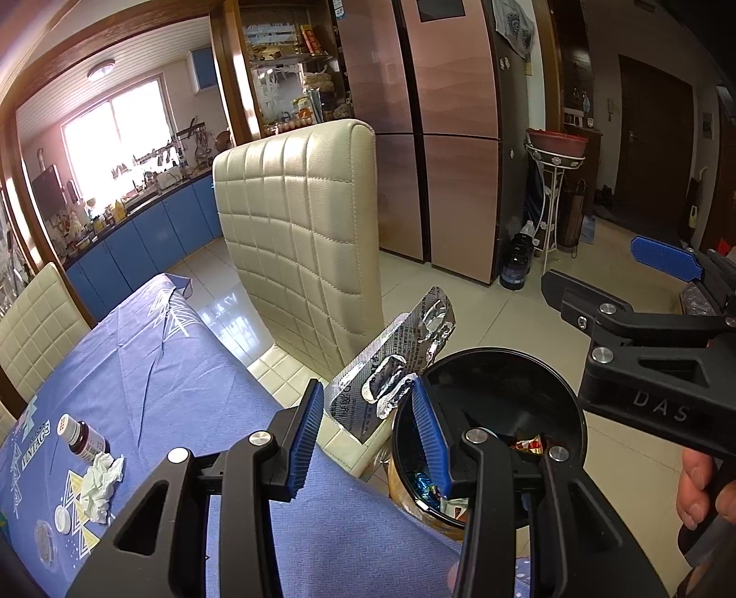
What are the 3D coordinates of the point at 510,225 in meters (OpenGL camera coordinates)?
(0.786, 0.483, -1.368)

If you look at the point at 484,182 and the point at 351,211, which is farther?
the point at 484,182

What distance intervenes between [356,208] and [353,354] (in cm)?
21.6

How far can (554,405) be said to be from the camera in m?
0.290

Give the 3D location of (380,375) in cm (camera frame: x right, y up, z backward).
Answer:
(0.5, -2.5, -10.9)

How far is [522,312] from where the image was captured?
1292 mm

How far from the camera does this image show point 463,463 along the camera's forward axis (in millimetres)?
67

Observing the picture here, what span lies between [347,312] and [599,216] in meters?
3.079

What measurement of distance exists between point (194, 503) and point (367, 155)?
288 mm

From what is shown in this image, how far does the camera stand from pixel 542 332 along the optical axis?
117.4 centimetres

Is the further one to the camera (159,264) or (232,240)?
(159,264)

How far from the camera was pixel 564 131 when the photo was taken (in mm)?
1155

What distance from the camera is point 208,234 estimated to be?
8.977ft

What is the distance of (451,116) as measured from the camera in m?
0.999

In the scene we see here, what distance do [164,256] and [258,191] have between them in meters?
2.888

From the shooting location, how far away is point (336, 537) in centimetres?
14.6

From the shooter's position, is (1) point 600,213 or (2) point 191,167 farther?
(2) point 191,167

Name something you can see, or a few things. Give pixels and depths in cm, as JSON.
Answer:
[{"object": "blue-clothed counter", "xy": [151, 368], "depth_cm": 29.4}, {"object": "blister pack", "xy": [395, 368], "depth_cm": 11.3}]
